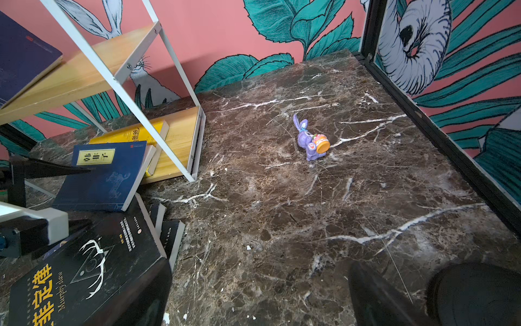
Please estimate how far the yellow label at x=96, y=157 lies ahead of the gripper tips along its pointing axis.

About 10.6 inches

need to line the fingers up with the yellow label at x=96, y=157, which way, left or right?

Left

